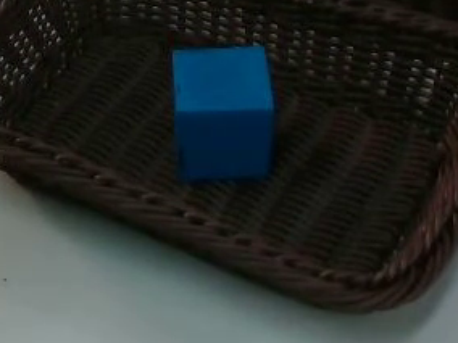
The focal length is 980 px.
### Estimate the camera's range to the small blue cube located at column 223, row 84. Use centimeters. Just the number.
50.0

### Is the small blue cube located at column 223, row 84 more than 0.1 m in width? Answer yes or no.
No.

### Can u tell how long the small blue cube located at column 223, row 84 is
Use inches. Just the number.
2.7

